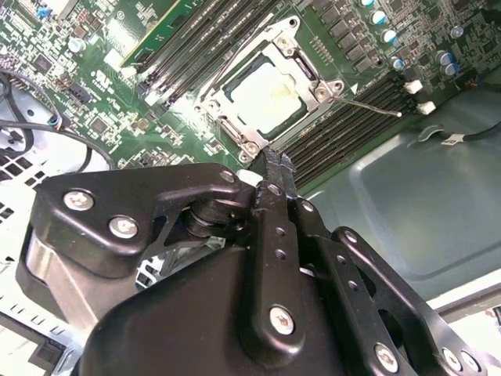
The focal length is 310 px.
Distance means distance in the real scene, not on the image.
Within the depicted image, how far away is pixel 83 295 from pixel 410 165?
0.224 meters

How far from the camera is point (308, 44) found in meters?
0.219

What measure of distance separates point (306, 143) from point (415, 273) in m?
0.129

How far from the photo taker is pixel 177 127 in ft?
0.841

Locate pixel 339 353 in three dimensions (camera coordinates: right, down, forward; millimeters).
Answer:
(20, 37, 69)

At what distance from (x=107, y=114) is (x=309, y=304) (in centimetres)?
23.5

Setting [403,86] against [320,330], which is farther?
[403,86]

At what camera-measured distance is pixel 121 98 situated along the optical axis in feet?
0.806

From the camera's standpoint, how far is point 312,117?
0.245 meters

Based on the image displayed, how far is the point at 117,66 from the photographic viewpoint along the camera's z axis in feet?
0.764

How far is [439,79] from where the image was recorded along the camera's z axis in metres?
0.226

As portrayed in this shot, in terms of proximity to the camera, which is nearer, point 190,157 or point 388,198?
point 388,198

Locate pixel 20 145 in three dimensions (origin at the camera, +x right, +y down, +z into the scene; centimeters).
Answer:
(-21.4, -3.9, 28.8)

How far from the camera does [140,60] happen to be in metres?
0.211

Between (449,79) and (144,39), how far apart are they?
216 millimetres

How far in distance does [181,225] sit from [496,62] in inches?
9.86

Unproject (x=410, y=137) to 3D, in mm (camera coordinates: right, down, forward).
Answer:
(127, -39, 244)

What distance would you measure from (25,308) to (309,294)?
0.940 ft

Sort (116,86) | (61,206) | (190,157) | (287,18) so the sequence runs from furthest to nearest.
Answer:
(190,157), (116,86), (287,18), (61,206)

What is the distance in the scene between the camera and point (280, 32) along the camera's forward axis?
214 millimetres

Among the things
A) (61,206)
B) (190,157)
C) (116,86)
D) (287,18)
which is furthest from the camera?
(190,157)

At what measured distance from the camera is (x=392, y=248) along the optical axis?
0.599ft

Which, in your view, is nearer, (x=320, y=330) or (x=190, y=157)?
(x=320, y=330)
